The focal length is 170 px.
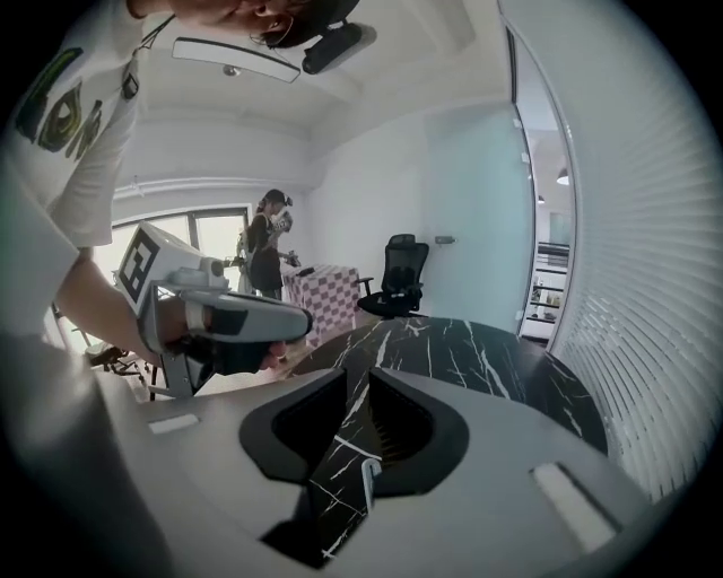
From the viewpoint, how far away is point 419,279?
5.597 ft

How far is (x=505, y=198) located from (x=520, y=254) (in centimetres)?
50.9

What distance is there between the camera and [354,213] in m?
2.25

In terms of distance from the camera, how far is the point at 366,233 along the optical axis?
219.2 cm

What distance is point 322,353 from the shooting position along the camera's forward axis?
522 mm

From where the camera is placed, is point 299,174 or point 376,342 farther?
point 299,174

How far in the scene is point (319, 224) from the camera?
2784 millimetres

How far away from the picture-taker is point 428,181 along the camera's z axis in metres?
1.52

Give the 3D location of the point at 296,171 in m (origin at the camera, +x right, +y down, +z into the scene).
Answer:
(-1.130, -1.977, 2.485)

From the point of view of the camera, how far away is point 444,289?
5.585 feet

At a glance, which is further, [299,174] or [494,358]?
[299,174]

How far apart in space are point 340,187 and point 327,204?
1.258ft

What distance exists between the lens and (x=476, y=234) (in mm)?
1377

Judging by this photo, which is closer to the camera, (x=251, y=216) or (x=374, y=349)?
(x=374, y=349)

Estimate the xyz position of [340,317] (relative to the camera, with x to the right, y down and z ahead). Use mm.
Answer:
(-224, 316, 1698)

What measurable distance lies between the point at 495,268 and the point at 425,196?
98.3 centimetres

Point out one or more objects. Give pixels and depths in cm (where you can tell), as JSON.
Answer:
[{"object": "black chair", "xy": [394, 277], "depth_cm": 188.3}, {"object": "standing person", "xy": [264, 255]}]

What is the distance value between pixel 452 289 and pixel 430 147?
58.97 inches
